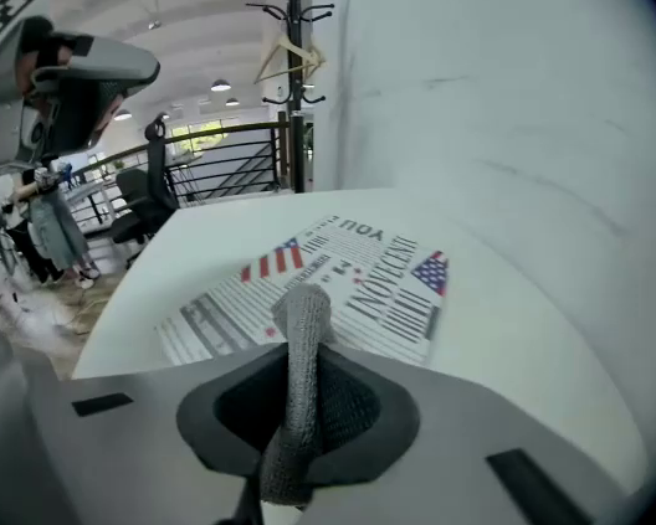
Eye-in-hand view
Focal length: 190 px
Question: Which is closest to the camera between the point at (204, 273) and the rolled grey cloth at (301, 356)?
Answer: the rolled grey cloth at (301, 356)

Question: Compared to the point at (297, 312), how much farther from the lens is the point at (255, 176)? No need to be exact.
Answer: 2496 millimeters

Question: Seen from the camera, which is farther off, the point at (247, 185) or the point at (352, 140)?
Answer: the point at (247, 185)

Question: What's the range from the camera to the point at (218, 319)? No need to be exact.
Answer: 125 millimeters

